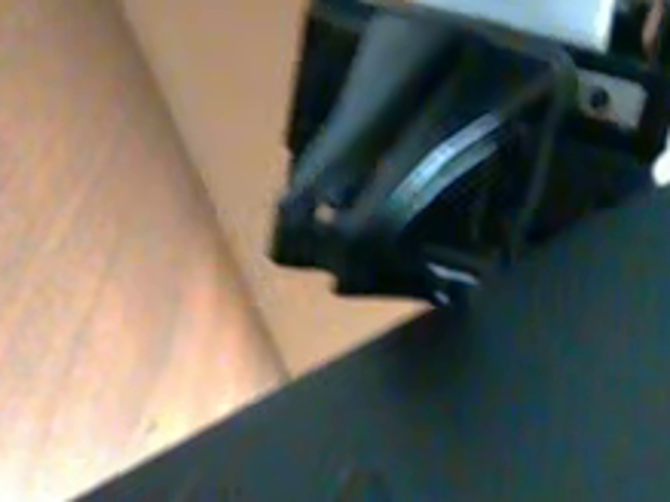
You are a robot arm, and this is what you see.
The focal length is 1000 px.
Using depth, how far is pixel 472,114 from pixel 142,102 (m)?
about 0.621 m
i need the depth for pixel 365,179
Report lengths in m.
about 0.200 m
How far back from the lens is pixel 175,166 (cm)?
about 83.2 cm
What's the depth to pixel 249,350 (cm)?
about 85.6 cm
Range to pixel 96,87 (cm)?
about 69.5 cm
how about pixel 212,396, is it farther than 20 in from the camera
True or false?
true
